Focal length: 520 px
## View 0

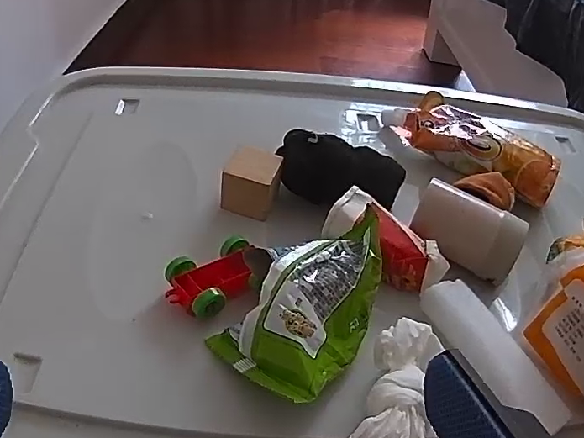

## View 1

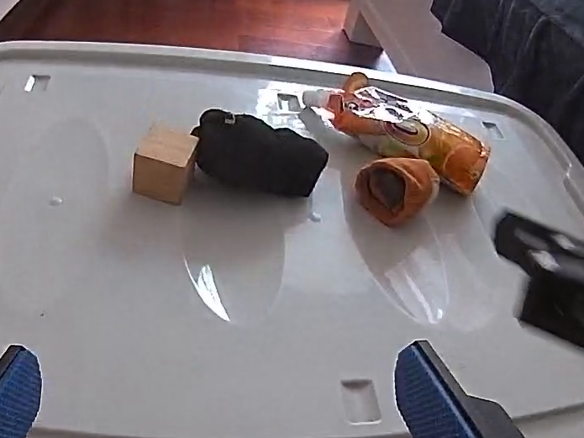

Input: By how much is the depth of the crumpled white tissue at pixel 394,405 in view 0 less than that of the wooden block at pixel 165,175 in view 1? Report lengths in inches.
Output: 4
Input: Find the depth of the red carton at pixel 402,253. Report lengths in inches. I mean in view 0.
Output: 12
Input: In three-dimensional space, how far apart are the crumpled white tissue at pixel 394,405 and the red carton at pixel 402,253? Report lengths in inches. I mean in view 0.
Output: 4
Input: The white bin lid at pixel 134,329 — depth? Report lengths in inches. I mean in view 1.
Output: 11
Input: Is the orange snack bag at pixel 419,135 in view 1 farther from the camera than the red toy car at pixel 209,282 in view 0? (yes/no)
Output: Yes.
